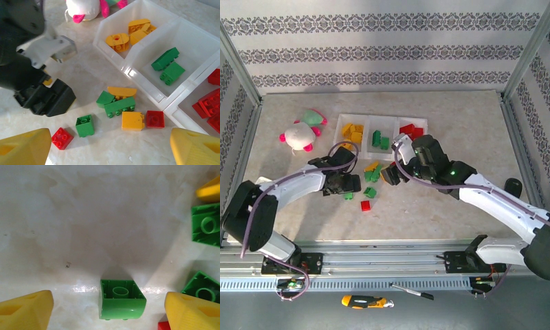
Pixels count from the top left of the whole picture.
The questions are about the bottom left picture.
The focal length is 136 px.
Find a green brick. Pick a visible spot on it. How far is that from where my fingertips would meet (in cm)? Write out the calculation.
Where the fingertips would meet: at (108, 298), depth: about 9.4 cm
Green brick: at (120, 299), depth: about 9.8 cm
Ahead = object depth - fingertip depth = 9.8 - 9.4 = 0.4 cm
Right of the fingertips: about 0.9 cm
Down from the fingertips: about 0.2 cm
Straight-line distance = sqrt(ahead^2 + right^2 + down^2) = sqrt(0.4^2 + 0.9^2 + 0.2^2) = 1.0 cm
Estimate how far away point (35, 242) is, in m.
0.11
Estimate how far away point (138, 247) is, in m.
0.12
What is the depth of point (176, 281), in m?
0.13
